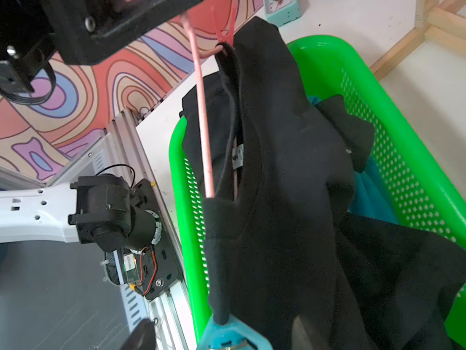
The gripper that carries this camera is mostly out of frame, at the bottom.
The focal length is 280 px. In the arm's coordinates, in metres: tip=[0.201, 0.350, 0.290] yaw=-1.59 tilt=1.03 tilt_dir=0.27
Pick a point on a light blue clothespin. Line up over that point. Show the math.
Light blue clothespin: pixel (226, 341)
Where the gripper would land: (272, 335)
Offset right in the image ≈ -0.018 m
Offset up in the image ≈ -0.001 m
Image right, in the arm's axes = (cos(yaw), sin(yaw)) = (cos(-1.59), sin(-1.59)) = (-0.019, -1.000)
Image up, in the arm's axes = (-sin(yaw), cos(yaw)) = (1.000, -0.019)
Move = offset right * image right + offset up * image up = -0.018 * (-0.019, -1.000) + (-0.001) * (1.000, -0.019) = (-0.001, 0.018) m
Target = tip + move = (0.201, 0.350) + (-0.001, 0.018) = (0.200, 0.368) m
Distance to move = sqrt((-0.001)^2 + 0.018^2) = 0.018 m
Lined up before the move (within 0.02 m)? 0.018 < 0.02, so yes
